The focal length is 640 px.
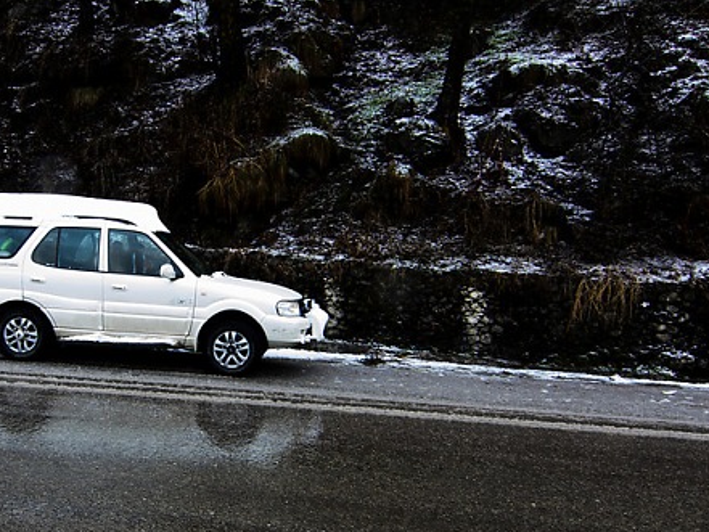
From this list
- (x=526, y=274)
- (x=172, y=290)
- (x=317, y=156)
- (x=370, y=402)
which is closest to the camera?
(x=370, y=402)

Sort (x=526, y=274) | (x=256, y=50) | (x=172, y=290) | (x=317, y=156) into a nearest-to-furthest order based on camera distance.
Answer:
(x=172, y=290)
(x=526, y=274)
(x=317, y=156)
(x=256, y=50)

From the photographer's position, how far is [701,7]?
15.9 meters

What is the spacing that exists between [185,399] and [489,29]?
49.9 ft

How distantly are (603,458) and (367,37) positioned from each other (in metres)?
16.4

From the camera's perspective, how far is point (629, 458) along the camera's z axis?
201 inches

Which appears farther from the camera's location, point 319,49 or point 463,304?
point 319,49

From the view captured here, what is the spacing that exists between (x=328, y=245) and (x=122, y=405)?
22.3ft

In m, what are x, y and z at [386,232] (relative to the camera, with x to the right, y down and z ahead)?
(0.66, -0.67, 12.71)

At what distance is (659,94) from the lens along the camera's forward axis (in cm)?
1425

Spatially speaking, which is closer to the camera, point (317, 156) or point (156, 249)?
point (156, 249)

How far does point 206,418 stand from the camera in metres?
5.92

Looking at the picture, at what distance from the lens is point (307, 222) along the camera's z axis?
13.4 meters

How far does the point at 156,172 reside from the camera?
49.4 feet

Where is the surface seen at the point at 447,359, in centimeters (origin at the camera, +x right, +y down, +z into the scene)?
(150, 149, 1005)

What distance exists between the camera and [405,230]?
41.7ft

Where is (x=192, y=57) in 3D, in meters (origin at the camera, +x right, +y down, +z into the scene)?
(-4.58, -5.92, 18.37)

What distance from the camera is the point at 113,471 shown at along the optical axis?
4399 mm

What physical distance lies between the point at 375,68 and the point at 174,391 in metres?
13.1

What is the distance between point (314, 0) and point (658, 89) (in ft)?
34.0

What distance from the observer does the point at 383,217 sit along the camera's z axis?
13.1 m

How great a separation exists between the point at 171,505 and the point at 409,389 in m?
4.27
